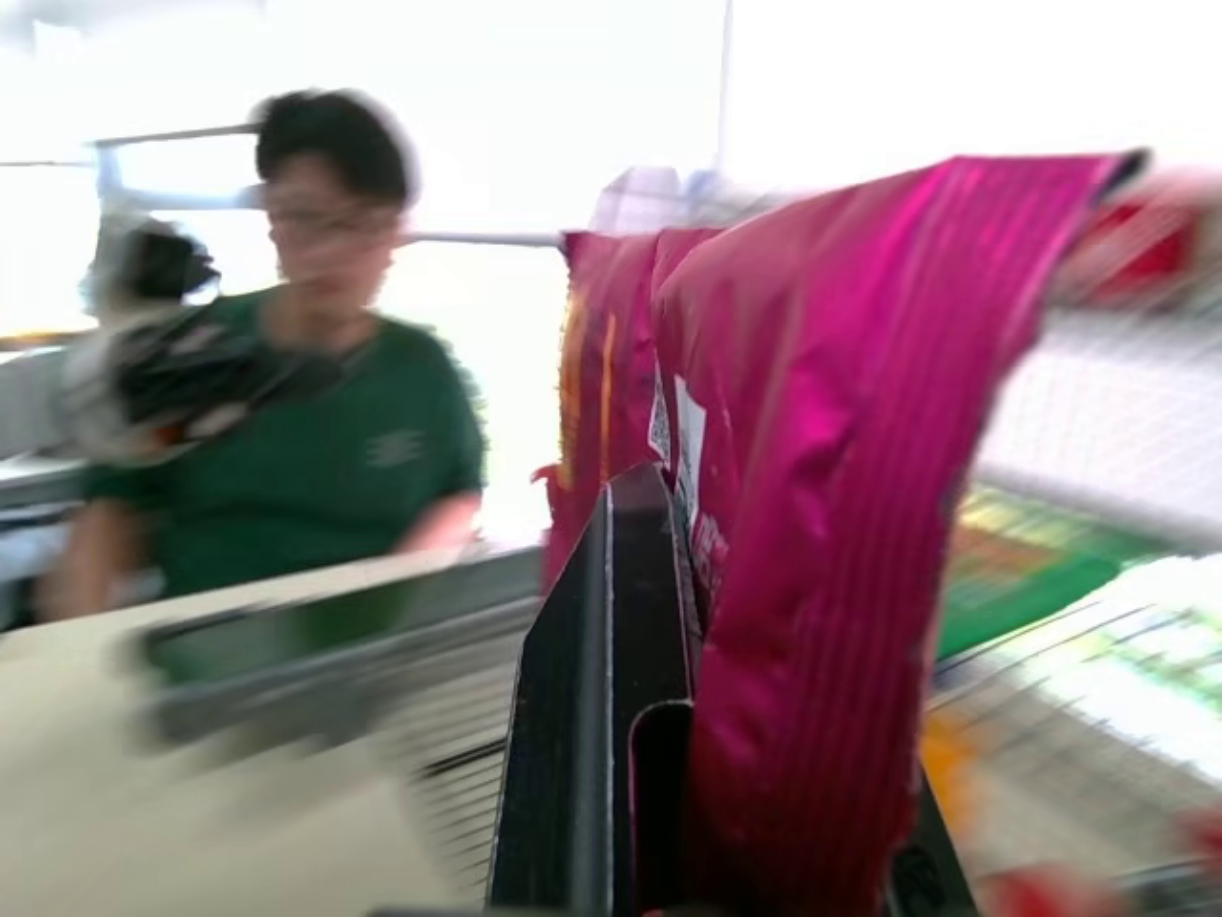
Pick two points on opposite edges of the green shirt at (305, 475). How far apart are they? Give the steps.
True size ≈ 44.3 cm
Endpoints: (149, 556), (465, 394)
Size in pixels = √((465 - 149)² + (556 - 394)²) = 355 px
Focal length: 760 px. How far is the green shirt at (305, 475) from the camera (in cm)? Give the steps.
Depth = focal length · true size / size in pixels = 760 · 44.3 / 355 = 94.8 cm
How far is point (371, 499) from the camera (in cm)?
96.7
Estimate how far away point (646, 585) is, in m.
0.070
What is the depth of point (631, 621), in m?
0.067
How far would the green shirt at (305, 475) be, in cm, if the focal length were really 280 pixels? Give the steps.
Depth = focal length · true size / size in pixels = 280 · 44.3 / 355 = 34.9 cm
